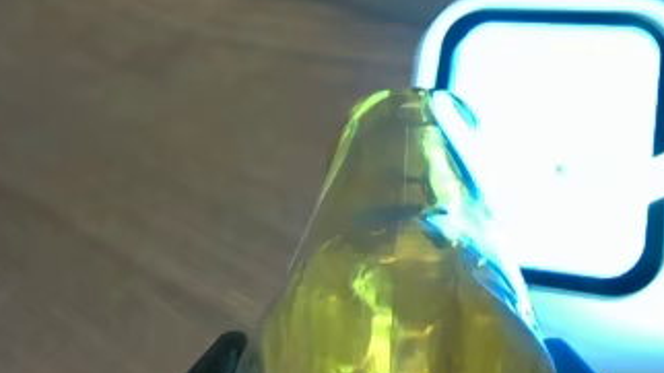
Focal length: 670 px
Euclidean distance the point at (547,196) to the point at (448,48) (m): 0.06
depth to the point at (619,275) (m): 0.17
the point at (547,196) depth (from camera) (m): 0.18
